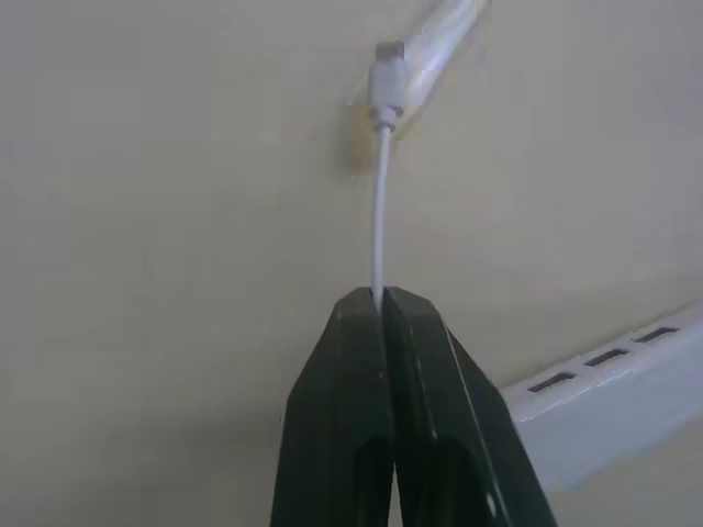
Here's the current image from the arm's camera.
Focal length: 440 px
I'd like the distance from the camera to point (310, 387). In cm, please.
Approx. 6.6cm
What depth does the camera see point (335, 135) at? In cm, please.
Approx. 14.5cm
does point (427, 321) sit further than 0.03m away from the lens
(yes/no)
Yes
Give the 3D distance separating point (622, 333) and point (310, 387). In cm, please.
Approx. 12.3cm
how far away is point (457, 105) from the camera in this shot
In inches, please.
Approx. 5.8in
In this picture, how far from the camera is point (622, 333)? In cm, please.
Approx. 14.3cm
